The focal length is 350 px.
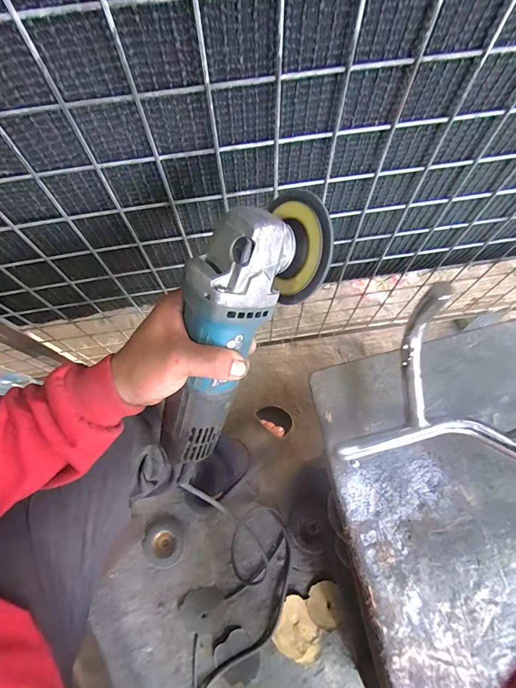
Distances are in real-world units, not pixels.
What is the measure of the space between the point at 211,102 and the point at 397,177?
0.232 meters

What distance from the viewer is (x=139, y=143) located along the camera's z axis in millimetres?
323

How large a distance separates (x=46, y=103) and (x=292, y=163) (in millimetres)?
222

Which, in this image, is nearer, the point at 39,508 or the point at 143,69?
the point at 143,69

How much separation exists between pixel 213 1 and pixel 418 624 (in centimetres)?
57.1

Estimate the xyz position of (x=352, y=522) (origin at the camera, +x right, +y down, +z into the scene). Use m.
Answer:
(0.109, 0.205, 0.408)

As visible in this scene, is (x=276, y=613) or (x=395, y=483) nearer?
(x=395, y=483)

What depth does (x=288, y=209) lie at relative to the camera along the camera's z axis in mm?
290

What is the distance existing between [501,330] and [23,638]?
0.608 meters

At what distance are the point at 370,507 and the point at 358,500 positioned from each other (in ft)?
0.049

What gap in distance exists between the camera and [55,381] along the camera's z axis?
0.934 feet

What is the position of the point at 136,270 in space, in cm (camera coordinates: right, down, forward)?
(-16.6, -10.1, 48.7)

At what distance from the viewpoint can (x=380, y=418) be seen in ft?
1.469

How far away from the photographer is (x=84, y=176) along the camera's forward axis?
344mm

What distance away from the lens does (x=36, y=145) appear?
0.310m

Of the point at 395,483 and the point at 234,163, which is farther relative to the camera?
the point at 395,483

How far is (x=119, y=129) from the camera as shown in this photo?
309 mm

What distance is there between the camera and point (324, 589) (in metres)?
0.741

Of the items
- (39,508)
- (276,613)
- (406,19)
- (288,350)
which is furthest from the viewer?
(288,350)

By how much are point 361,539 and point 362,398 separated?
162mm

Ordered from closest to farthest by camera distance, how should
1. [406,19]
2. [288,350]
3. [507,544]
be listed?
[406,19]
[507,544]
[288,350]

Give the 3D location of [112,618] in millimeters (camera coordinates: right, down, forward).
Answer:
(-306, 577, 747)

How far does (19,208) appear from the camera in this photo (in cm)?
37.4
